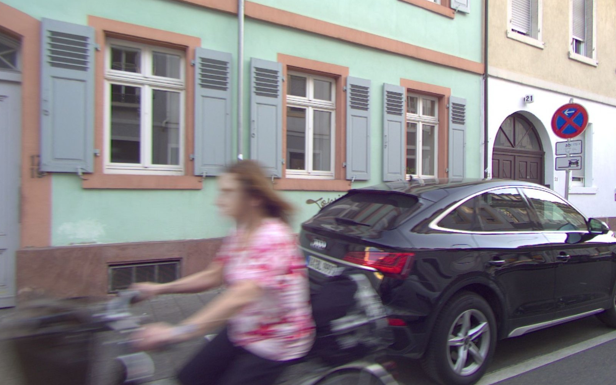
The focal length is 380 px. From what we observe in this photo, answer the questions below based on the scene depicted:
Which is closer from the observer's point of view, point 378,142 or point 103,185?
point 103,185

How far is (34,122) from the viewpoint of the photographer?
4.66m

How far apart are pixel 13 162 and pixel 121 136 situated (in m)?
5.85

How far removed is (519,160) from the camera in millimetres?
9384

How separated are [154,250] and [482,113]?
23.4ft

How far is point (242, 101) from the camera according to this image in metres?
5.83

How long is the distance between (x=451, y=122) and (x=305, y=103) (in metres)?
3.40

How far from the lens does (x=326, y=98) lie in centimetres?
691

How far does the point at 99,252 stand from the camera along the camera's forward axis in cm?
494

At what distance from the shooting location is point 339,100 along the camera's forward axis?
659cm

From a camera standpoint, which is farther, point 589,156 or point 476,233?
point 589,156

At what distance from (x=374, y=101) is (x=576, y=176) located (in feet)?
25.7

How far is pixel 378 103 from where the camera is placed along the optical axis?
6.97 metres

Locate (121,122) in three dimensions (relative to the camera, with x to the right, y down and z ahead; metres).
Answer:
(-4.98, -1.80, 10.36)

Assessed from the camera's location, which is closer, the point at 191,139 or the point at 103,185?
the point at 103,185

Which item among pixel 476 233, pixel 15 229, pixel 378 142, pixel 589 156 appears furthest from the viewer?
pixel 589 156

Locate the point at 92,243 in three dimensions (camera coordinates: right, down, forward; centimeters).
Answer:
(-273, 62, 496)

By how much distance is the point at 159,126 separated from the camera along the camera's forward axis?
35.3 ft

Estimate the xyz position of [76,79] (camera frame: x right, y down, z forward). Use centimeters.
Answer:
(-283, -134, 478)

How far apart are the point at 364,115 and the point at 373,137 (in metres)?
0.44

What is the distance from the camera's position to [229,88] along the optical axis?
573cm

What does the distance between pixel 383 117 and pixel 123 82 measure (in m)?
4.28

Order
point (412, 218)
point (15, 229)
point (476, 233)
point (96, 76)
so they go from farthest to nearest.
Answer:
point (96, 76) → point (15, 229) → point (476, 233) → point (412, 218)
